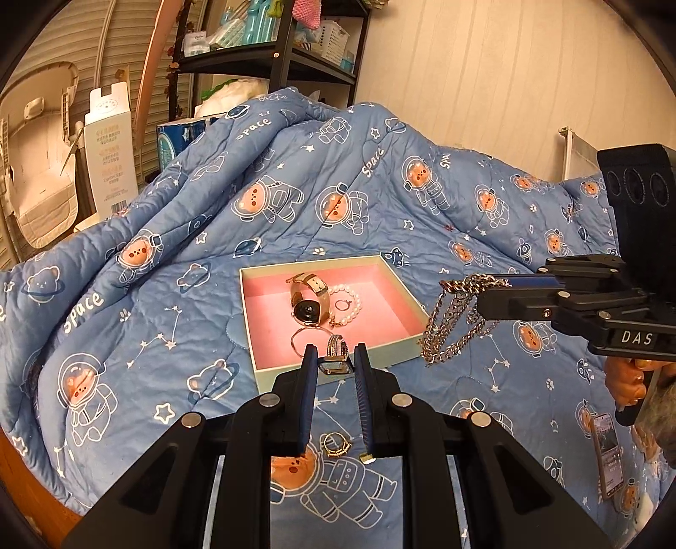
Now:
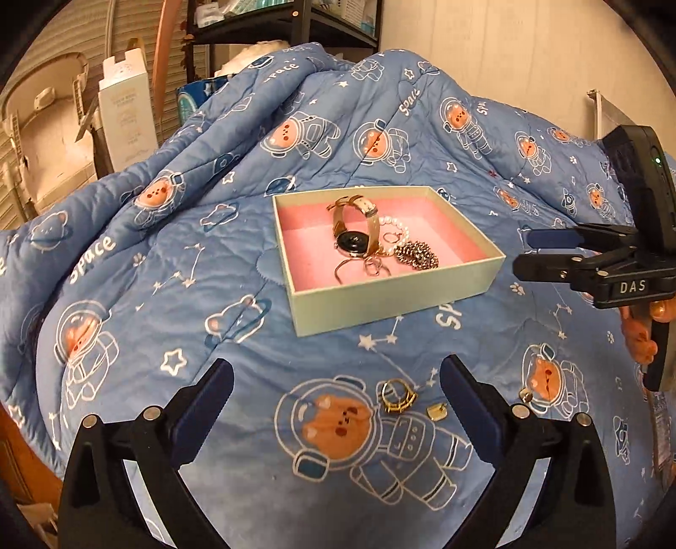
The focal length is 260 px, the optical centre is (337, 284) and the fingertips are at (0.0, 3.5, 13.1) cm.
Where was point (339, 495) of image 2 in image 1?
[292, 514]
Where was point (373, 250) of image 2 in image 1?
[324, 320]
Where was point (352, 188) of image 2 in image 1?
[309, 260]
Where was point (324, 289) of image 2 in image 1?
[280, 358]
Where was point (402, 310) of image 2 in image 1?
[344, 375]
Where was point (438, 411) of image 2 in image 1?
[368, 457]
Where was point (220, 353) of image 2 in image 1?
[200, 408]
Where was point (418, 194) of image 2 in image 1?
[370, 263]
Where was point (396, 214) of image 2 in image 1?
[349, 282]
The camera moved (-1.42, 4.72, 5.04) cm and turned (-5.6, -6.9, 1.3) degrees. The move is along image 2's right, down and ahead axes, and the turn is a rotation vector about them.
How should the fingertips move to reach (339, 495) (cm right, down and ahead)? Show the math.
Match in image 1: (292, 514)
Lens distortion: too large to triangulate
Depth by eye ≈ 11.1 cm
Right of the camera ≈ 0.1 cm
Down from the camera ≈ 12.0 cm
Offset = (right, down, depth) - fingertips = (0.1, 12.0, 11.1) - (0.0, 3.5, 13.1) = (0.1, 8.5, -2.0) cm
Between the fingers? no
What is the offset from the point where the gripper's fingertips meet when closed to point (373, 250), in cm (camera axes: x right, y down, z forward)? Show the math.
Match in image 1: (324, 320)
Lens distortion: small
Corrected for the turn = (324, 320) rotated by (5.6, 6.9, -1.3) degrees = (356, 294)
Disparity in y = 294 - 250 = 44 px
Pixels from centre = 294 - 284 = 10 px
Depth = (focal length * move down - pixels from centre * move ahead) / disparity = (260 * 4.72 - 10 * 5.04) / 44 = (1227.2 - 50.4) / 44 = 1176.8 / 44 = 26.7 cm
Right of the camera = (x - centre x) * depth / focal length = (373 - 337) * 26.7 / 260 = 3.7 cm
Down from the camera = (y - centre y) * depth / focal length = (250 - 284) * 26.7 / 260 = -3.5 cm
Offset = (right, down, depth) - fingertips = (3.7, -3.5, 26.7) - (0.0, 3.5, 13.1) = (3.7, -7.0, 13.6) cm
Between the fingers? no
